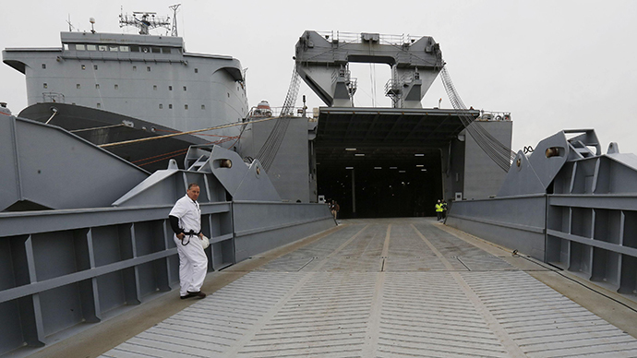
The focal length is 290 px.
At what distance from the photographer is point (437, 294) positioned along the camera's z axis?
12.1ft

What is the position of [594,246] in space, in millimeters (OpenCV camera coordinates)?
(3923, 966, 4141)

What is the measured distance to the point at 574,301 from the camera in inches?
133

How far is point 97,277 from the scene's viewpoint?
11.0 ft

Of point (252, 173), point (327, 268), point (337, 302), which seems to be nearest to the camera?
point (337, 302)

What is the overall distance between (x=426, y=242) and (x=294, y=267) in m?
4.57

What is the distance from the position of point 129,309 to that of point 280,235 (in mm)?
4909

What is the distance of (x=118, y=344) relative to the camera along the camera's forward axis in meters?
2.65

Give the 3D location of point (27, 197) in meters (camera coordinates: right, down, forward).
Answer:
(-3.12, 0.20, 3.11)

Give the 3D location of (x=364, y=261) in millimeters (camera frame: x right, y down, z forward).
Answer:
(896, 1620, 5703)

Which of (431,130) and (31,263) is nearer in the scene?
(31,263)

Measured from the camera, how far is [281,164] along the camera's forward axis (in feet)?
59.5

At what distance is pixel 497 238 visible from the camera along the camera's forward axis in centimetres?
764

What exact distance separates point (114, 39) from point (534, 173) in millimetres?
22855

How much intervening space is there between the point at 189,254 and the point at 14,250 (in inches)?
63.2

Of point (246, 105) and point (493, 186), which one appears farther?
point (246, 105)

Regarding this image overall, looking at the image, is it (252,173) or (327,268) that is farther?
(252,173)

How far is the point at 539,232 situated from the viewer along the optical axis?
5461mm

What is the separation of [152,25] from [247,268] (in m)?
24.0

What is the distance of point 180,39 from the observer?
19047 mm

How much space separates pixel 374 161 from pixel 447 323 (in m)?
24.4

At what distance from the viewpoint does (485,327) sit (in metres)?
2.77

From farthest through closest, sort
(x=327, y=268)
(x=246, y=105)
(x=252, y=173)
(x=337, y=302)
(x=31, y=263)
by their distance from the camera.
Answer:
(x=246, y=105), (x=252, y=173), (x=327, y=268), (x=337, y=302), (x=31, y=263)
